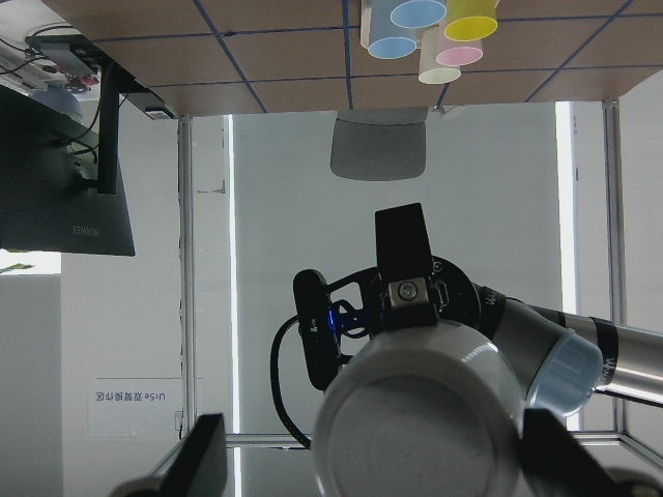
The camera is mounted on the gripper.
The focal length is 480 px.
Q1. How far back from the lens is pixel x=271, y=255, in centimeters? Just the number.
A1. 245.4

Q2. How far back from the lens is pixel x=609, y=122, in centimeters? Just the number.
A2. 130.7

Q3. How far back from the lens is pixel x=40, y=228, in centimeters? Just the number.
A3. 94.1

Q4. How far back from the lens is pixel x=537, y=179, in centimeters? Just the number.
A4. 240.0

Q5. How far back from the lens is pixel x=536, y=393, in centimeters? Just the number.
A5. 40.7

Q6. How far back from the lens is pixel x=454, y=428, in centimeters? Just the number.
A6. 14.6

